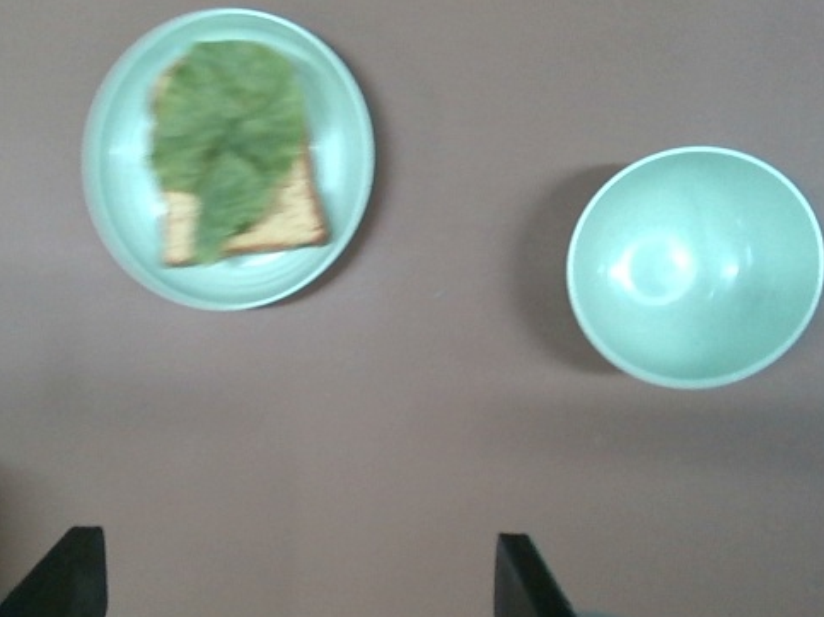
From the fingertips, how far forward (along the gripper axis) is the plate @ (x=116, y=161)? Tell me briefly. Around 31.3 cm to go.
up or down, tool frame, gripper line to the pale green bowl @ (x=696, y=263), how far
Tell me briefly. It's 7.5 cm up.
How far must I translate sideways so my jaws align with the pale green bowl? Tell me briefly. Looks like 22.8 cm right.
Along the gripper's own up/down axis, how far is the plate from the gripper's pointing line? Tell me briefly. Go 14.7 cm up.
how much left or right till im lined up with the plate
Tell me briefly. Approximately 14.9 cm left.
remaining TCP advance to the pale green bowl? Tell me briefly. About 25.0 cm along the axis.
